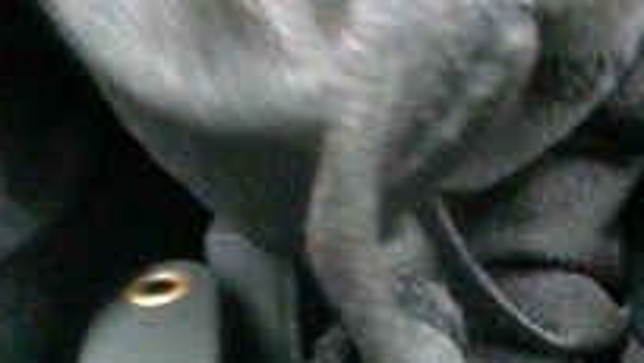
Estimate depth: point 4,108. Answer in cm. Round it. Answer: 8 centimeters.
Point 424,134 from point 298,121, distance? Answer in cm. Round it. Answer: 1 centimeter.
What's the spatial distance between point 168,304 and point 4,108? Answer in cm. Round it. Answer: 3 centimeters.
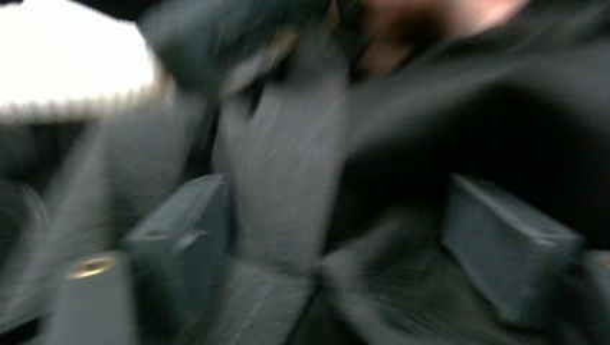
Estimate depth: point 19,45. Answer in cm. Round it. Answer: 33 centimeters.
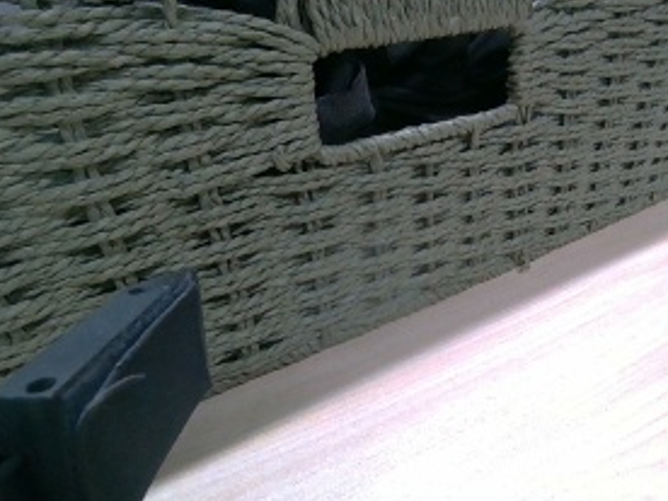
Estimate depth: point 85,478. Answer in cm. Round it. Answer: 6 centimeters.
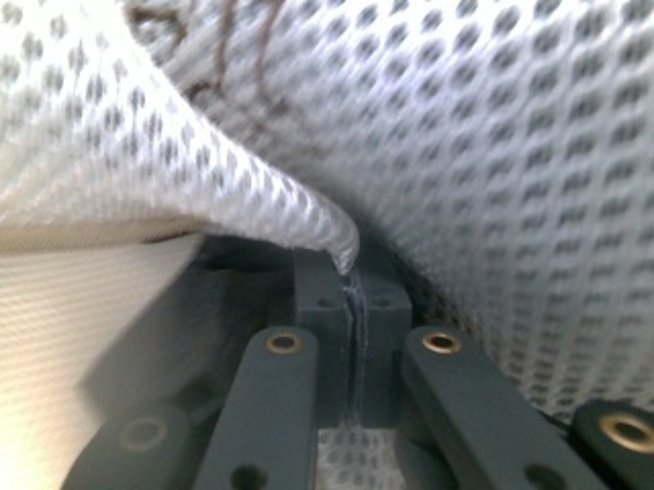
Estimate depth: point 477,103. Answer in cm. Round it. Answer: 7 centimeters.
